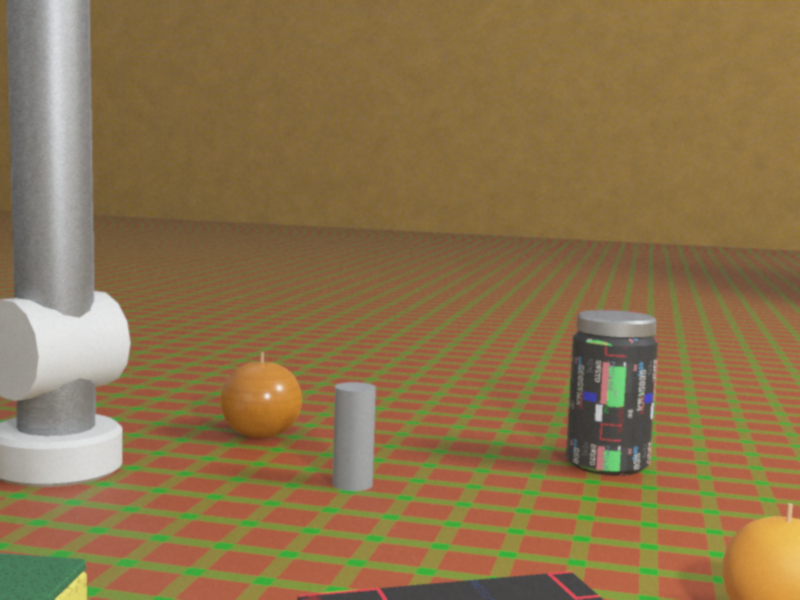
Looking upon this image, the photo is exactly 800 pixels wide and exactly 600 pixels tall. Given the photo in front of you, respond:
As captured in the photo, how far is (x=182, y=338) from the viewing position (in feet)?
4.769

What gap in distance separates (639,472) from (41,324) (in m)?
0.501

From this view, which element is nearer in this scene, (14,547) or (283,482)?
(14,547)

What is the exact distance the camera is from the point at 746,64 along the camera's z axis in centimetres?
350.3

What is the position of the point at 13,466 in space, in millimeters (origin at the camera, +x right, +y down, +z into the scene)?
(-294, 126, 793)

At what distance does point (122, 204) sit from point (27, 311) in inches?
135.32

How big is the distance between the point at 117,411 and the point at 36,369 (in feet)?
0.871

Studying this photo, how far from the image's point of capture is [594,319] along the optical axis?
86.6cm

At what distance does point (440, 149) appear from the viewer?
3779 mm

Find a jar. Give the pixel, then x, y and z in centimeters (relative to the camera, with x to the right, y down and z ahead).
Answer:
(612, 392), at (17.5, 7.6, 86.1)

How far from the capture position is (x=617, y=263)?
2826 millimetres

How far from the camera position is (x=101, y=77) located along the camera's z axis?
4.054m

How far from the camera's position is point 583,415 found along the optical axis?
2.874 ft

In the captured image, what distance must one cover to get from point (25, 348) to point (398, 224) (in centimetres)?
309.6

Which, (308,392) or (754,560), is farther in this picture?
(308,392)

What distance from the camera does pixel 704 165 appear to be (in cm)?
357.4

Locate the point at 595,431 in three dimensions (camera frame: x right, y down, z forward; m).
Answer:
(0.163, 0.110, 0.870)

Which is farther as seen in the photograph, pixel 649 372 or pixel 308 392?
pixel 308 392
